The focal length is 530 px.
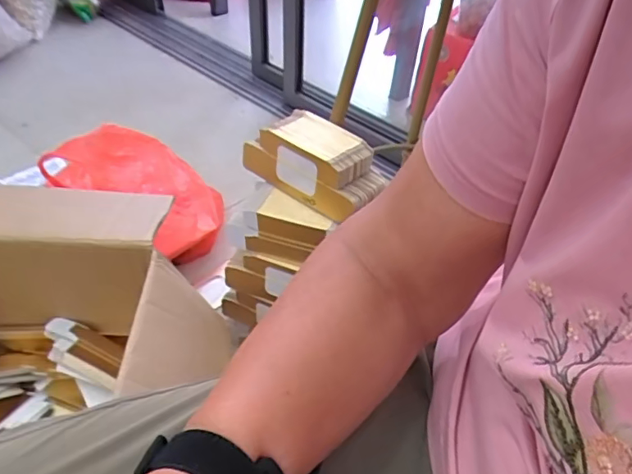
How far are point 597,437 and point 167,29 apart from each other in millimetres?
2143

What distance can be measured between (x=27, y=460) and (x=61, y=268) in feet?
1.590

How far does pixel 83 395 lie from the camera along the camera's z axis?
789 millimetres

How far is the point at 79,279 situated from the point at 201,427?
60.3 centimetres

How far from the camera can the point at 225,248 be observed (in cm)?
111.5

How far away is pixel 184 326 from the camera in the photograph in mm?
680

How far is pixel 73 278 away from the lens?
77.4 centimetres

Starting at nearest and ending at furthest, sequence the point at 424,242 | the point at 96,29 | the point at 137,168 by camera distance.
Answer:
the point at 424,242, the point at 137,168, the point at 96,29

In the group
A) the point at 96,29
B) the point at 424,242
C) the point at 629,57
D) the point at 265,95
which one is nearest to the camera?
the point at 629,57

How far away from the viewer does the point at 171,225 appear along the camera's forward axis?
3.329 ft

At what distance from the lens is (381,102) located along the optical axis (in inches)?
64.93

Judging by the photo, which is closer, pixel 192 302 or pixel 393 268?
pixel 393 268

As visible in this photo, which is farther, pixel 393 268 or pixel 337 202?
pixel 337 202

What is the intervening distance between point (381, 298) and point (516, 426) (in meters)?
0.098

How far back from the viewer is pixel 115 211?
85.8cm

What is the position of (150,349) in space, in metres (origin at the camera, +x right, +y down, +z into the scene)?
(-0.192, 0.131, 0.617)

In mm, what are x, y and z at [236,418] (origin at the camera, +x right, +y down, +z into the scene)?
(-37, 84, 246)

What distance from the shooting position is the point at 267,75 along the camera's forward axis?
1.692 meters

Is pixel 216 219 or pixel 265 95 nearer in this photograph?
pixel 216 219

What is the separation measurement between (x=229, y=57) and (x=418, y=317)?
1768 mm

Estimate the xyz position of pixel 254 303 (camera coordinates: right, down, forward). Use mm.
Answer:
(-95, 104, 822)

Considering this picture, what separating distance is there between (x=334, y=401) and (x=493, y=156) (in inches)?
5.79

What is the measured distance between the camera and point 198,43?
1.958 metres
